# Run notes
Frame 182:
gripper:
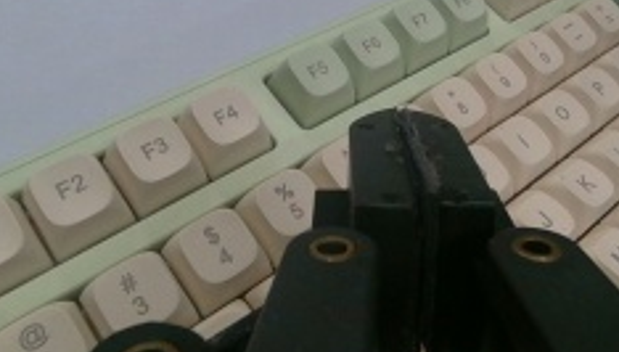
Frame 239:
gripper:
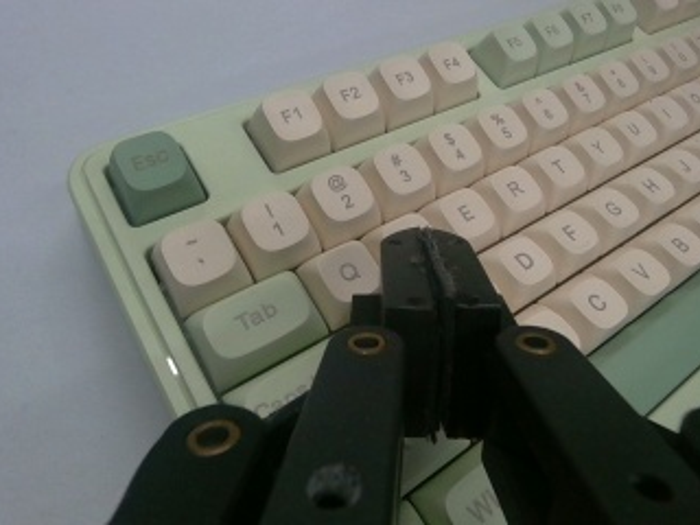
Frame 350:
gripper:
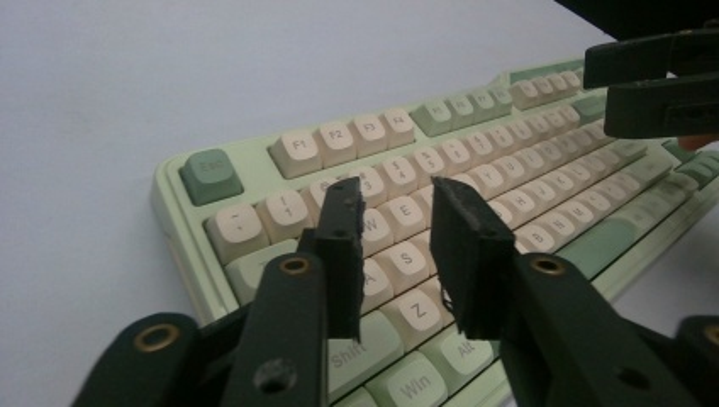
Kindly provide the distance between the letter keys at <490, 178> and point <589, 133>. 4.2 inches
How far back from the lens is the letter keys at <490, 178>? 7.3 inches
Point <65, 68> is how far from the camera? 8.2 inches
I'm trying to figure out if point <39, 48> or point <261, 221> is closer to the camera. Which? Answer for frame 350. point <261, 221>
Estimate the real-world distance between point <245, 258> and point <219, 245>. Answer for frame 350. 0.4 inches
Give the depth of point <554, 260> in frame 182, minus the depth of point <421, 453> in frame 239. -1.1 inches
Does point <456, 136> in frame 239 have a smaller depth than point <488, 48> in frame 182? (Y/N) Y
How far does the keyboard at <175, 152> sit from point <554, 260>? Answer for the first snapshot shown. 3.4 inches
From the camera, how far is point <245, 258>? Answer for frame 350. 4.9 inches
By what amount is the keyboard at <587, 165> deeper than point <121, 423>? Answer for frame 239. 0.9 inches
